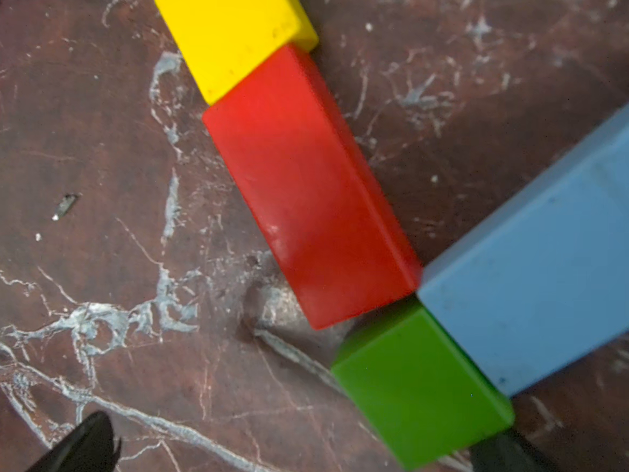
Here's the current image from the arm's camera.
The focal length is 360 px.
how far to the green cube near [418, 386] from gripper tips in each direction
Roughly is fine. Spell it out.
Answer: three centimetres right; two centimetres up; zero centimetres back
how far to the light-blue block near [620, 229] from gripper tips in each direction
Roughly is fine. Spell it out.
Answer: six centimetres right; six centimetres up; zero centimetres back
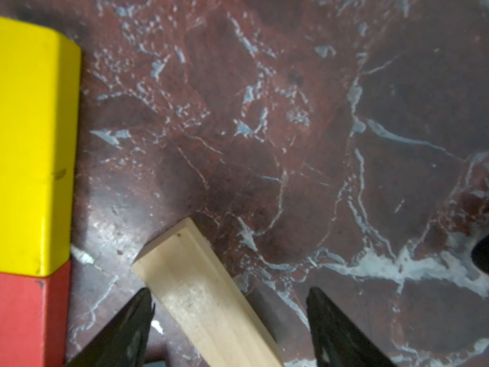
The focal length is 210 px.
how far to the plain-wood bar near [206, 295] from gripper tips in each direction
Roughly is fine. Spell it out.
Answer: one centimetre left; zero centimetres up; zero centimetres back
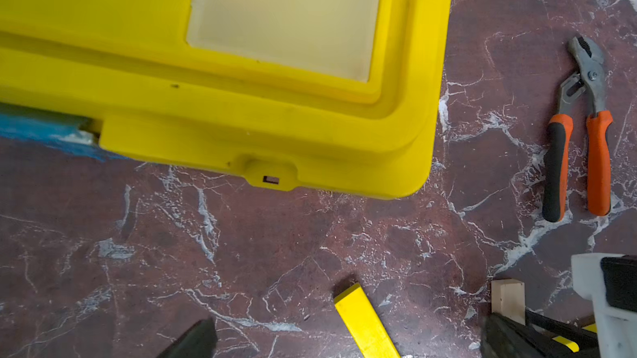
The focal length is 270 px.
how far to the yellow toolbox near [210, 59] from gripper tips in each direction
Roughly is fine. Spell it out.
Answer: five centimetres left; eight centimetres up; four centimetres forward
